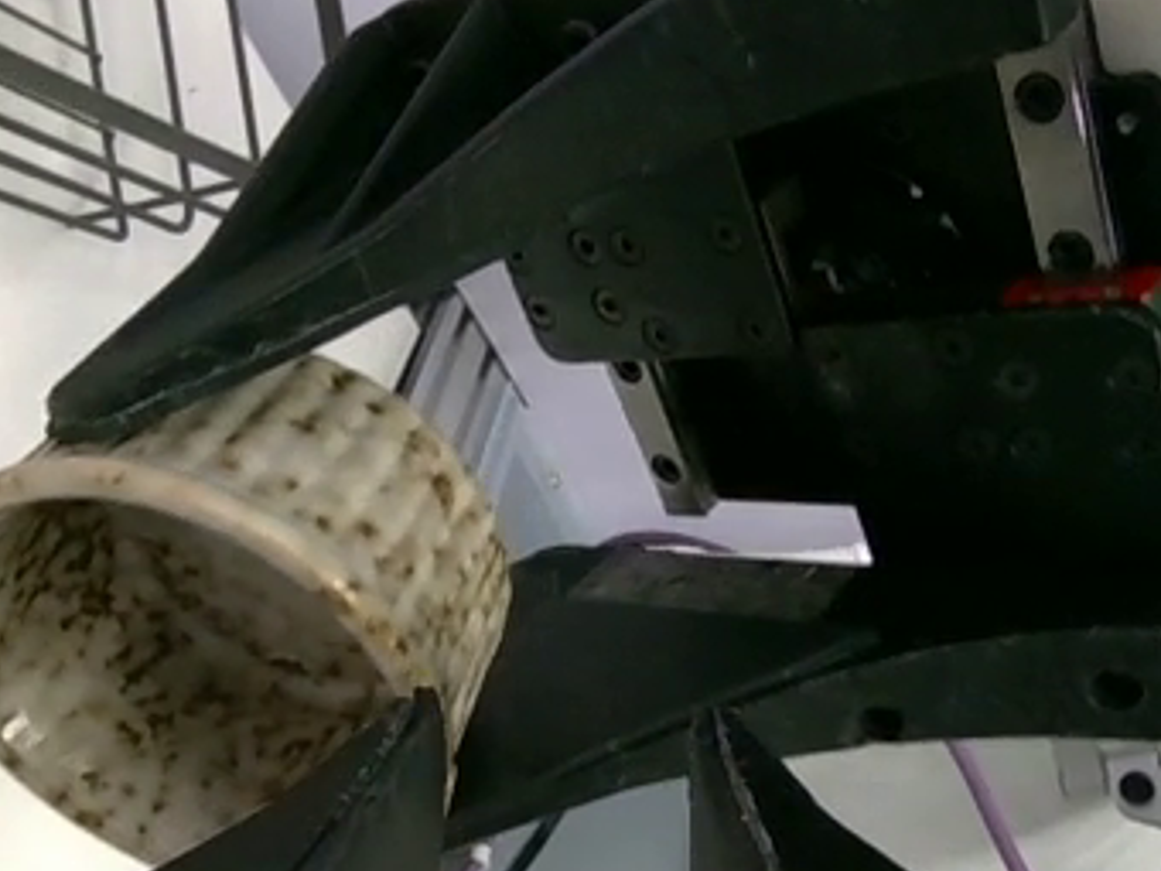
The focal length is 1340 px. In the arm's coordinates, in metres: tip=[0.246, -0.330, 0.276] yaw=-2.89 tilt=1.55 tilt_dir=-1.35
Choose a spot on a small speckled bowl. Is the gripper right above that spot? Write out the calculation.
Small speckled bowl: pixel (169, 613)
Spot straight below the gripper: left of the picture
Gap right in the picture ≈ -0.002 m
Gap up in the picture ≈ 0.033 m
Picture right, in the arm's axes = (cos(yaw), sin(yaw)) = (cos(-2.89), sin(-2.89)) = (-0.969, -0.249)
Picture up, in the arm's axes = (-sin(yaw), cos(yaw)) = (0.249, -0.969)
Move = gap right × picture right + gap up × picture up = -0.002 × (-0.969, -0.249) + 0.033 × (0.249, -0.969) = (0.010, -0.031) m
Target = tip + move = (0.246, -0.330) + (0.010, -0.031) = (0.256, -0.361) m
Distance to move = √(0.010² + (-0.031)²) = 0.033 m
Lined up (within 0.02 m)? 0.033 ≥ 0.02, so no
